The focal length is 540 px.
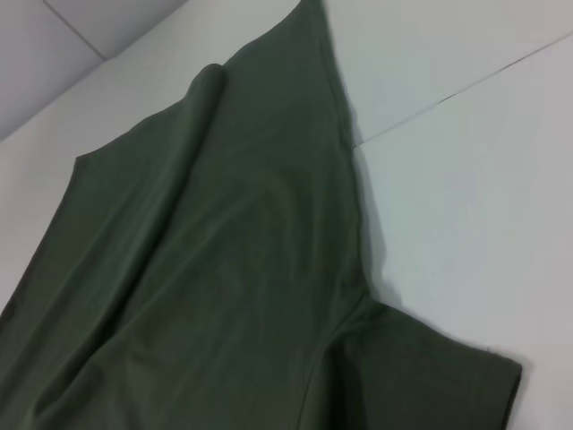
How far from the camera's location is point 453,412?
256mm

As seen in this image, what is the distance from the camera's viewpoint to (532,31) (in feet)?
1.228

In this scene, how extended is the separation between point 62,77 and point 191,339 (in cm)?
83.2

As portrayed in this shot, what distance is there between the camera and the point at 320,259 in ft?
1.198

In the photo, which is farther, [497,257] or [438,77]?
[438,77]

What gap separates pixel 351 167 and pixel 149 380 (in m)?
0.216

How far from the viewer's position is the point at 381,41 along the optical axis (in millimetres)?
483

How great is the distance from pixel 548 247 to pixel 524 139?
0.079 meters

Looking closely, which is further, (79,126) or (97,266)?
(79,126)

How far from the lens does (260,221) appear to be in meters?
0.434

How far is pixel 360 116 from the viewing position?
0.436m

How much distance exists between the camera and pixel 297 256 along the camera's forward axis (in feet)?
1.251

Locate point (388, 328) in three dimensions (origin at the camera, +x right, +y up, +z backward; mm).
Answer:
(54, -62, -303)

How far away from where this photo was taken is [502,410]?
24.3 centimetres

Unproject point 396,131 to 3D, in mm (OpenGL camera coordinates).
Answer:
(77, 63, -398)

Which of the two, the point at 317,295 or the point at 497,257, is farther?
the point at 317,295

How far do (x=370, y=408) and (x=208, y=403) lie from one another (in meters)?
0.119

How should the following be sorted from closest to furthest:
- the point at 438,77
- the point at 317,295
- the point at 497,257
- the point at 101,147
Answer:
the point at 497,257 → the point at 317,295 → the point at 438,77 → the point at 101,147

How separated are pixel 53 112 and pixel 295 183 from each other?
79.7cm

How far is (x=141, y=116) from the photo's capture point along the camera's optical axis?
0.752 metres

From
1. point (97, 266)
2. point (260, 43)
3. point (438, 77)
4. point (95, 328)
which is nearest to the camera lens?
point (438, 77)

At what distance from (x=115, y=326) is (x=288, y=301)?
19.0cm

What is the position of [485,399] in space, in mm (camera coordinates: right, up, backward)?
(89, -83, -250)
